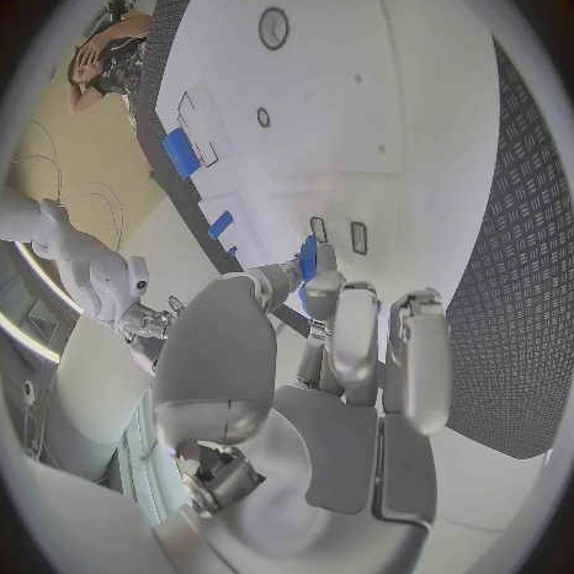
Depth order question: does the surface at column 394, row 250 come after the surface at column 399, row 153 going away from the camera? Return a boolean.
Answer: True
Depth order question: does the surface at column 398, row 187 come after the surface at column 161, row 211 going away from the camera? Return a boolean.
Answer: False
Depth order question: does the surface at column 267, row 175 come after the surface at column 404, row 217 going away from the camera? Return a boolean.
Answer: True
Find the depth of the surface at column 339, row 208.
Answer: 11.3 centimeters, roughly.
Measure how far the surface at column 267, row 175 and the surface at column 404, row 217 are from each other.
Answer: They're about 11.6 centimeters apart.
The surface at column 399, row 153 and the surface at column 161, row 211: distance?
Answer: About 148.1 centimeters apart.
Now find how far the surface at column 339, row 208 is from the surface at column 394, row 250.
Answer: They're about 4.7 centimeters apart.
